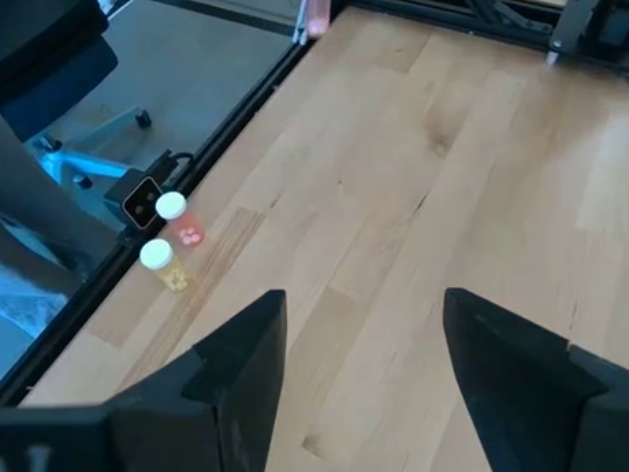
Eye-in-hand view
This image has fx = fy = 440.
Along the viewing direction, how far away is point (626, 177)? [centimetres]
44.1 centimetres
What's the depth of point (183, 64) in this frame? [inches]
78.5 inches
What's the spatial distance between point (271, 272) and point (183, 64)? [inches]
72.4 inches
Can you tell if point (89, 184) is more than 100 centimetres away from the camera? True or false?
true
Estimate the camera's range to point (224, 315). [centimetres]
41.7 centimetres
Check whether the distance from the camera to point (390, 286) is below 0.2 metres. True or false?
false
